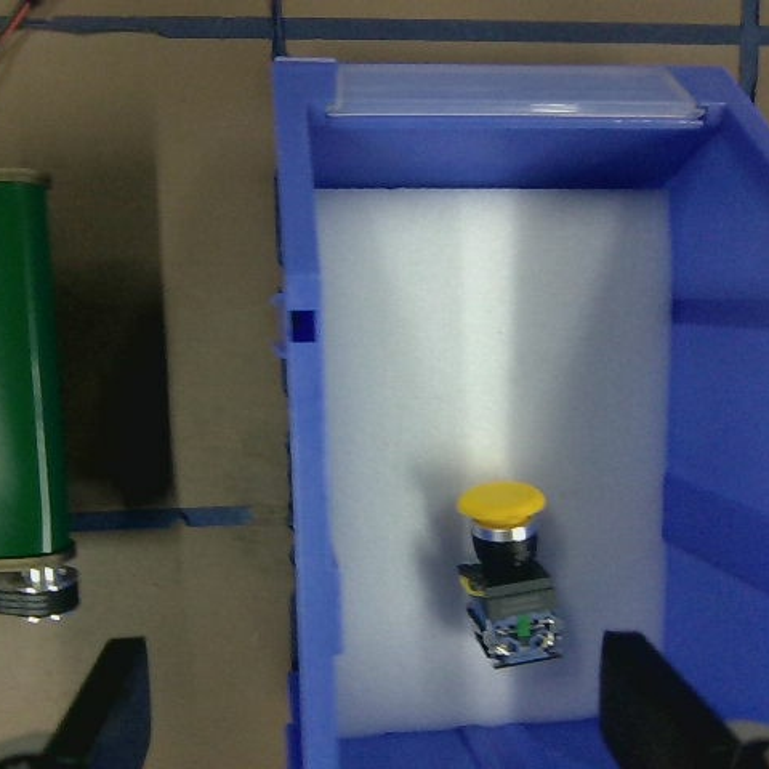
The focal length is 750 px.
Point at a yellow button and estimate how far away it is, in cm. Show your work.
Location: (507, 503)
Endpoints: (458, 505), (545, 505)
Size in pixels = 545 - 458 = 87 px
Actual size: about 3.8 cm
Depth = focal length * actual size / size in pixels = 750 * 3.8 / 87 = 32.8 cm
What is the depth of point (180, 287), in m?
0.368
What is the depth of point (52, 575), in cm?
31.3
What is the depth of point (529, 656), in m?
0.340
